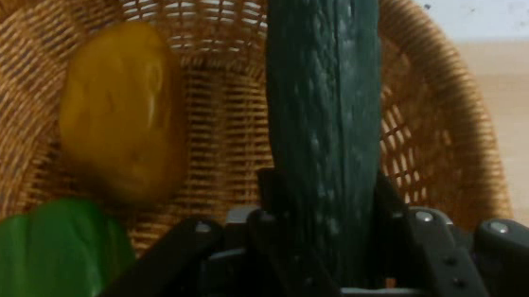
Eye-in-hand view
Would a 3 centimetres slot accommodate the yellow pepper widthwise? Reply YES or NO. NO
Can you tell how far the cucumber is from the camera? Estimated at 14.8 centimetres.
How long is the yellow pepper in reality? I make the yellow pepper about 8.3 centimetres.
